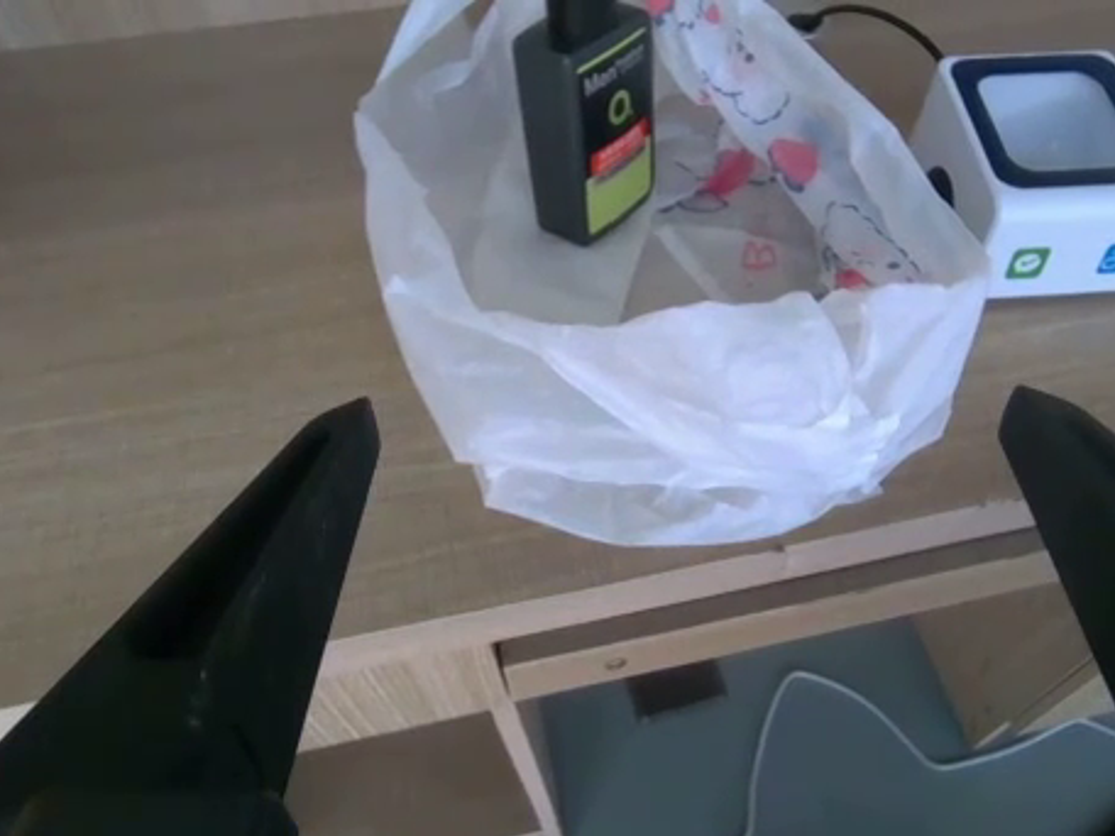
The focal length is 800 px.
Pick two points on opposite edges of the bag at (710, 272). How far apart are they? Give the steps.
True size ≈ 21.4 cm
Endpoints: (377, 272), (984, 272)
Size in pixels = 984 - 377 = 607 px
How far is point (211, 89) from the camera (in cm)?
48.7
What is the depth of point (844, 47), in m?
0.539
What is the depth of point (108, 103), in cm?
47.9
